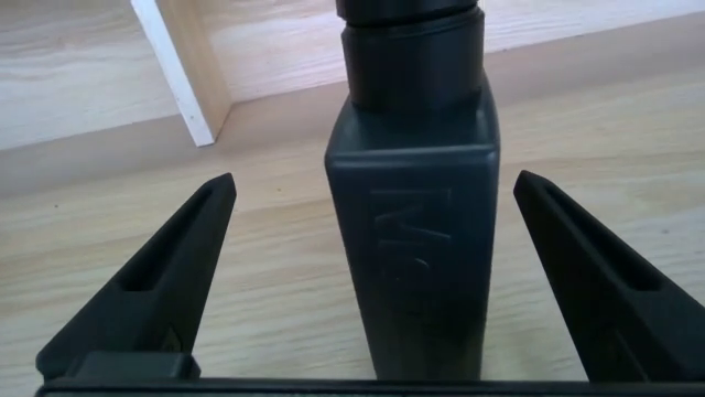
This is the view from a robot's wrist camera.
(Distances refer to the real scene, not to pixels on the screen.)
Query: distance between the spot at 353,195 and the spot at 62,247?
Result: 26.3 cm.
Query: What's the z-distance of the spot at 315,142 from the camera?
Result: 30.2 cm.
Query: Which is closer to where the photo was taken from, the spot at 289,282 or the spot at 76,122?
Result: The spot at 289,282.
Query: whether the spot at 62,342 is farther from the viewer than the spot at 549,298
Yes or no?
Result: No.
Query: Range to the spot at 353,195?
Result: 6.8 cm.
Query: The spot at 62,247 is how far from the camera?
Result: 24.3 cm.
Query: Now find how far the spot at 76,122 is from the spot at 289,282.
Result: 39.1 cm.
